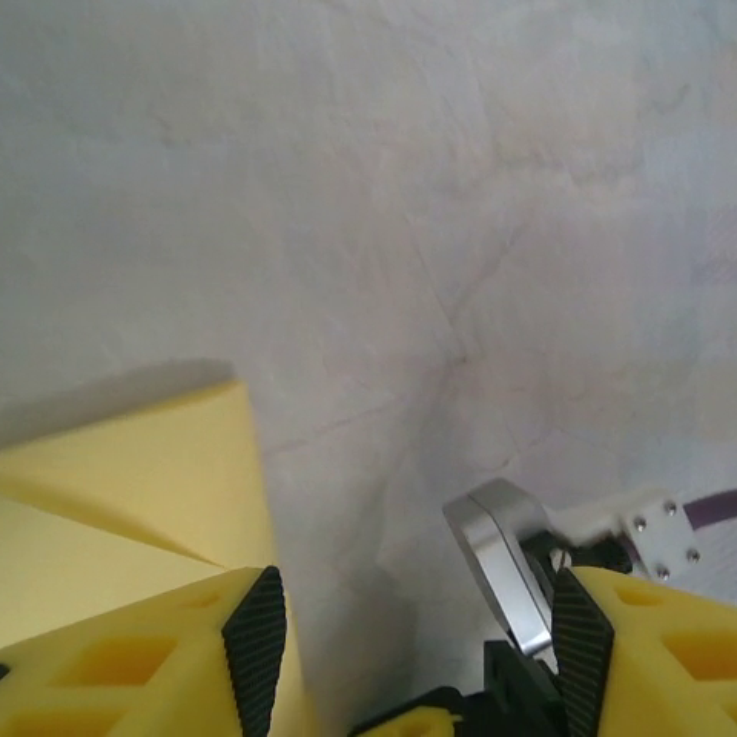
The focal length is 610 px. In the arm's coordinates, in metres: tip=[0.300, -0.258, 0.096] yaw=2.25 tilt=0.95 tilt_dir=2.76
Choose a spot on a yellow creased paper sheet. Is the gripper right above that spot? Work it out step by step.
Yellow creased paper sheet: pixel (57, 530)
Where the gripper would land: (161, 511)
Gap right in the image ≈ -0.023 m
Gap up in the image ≈ 0.000 m
Image right, in the arm's axes = (cos(yaw), sin(yaw)) = (cos(2.25), sin(2.25)) = (-0.628, 0.778)
Image up, in the arm's axes = (-sin(yaw), cos(yaw)) = (-0.778, -0.628)
Move = gap right × image right + gap up × image up = -0.023 × (-0.628, 0.778) + 0.000 × (-0.778, -0.628) = (0.014, -0.018) m
Target = tip + move = (0.300, -0.258) + (0.014, -0.018) = (0.314, -0.276) m
Length of the move = √(0.014² + (-0.018)²) = 0.023 m
Lined up (within 0.02 m)? 0.023 ≥ 0.02, so no
